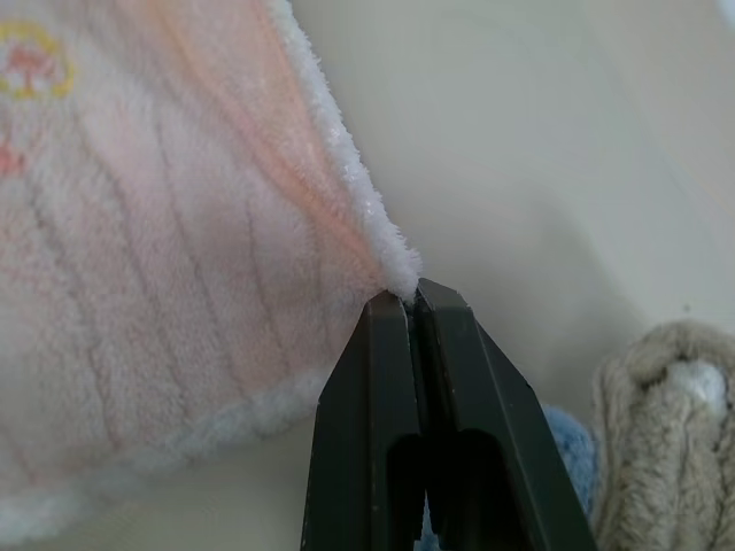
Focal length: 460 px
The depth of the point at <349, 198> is 9.4 cm.
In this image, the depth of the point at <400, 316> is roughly 7.7 cm.
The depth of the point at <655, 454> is 7.8 cm.
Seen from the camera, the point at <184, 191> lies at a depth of 9.1 cm.
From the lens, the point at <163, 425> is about 8.3 cm away.
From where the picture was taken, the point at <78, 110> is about 8.7 cm away.
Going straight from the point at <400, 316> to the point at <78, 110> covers 7.3 cm.
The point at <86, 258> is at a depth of 8.4 cm.
